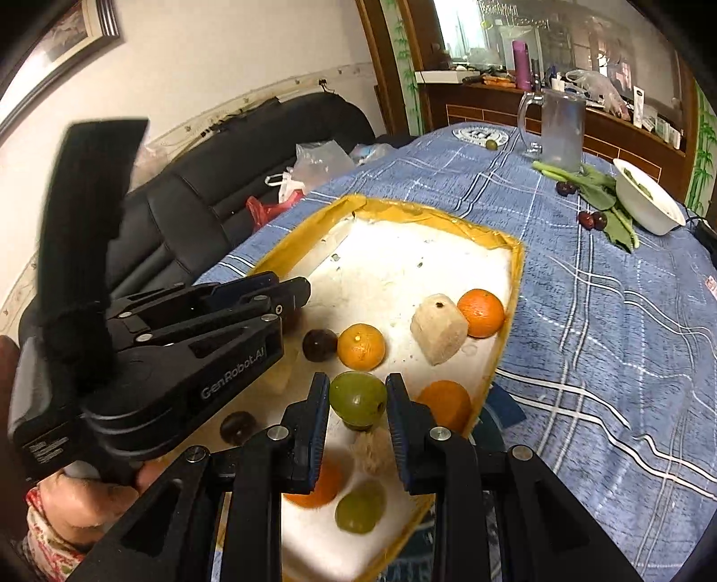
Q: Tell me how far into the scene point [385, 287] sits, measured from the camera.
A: 24.2 centimetres
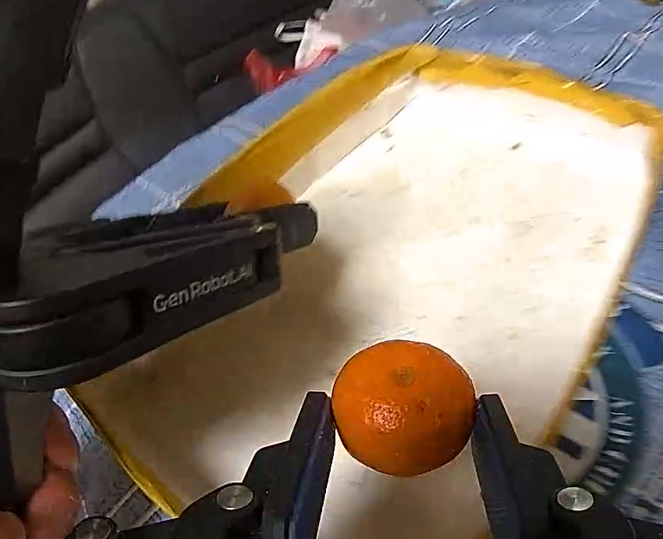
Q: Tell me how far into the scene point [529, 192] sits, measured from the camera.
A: 24.6 centimetres
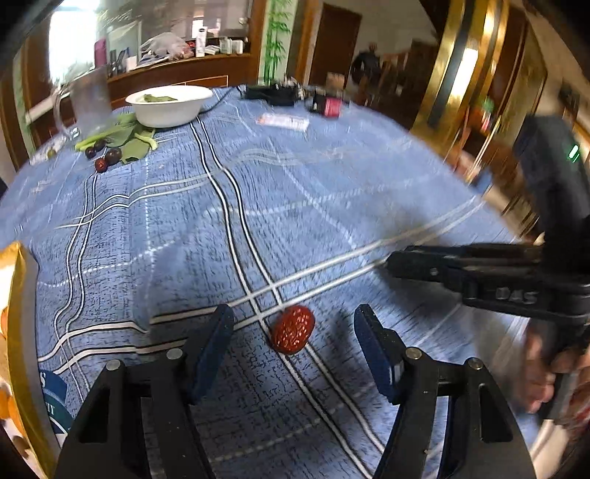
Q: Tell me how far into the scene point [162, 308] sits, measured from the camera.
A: 12.3 centimetres
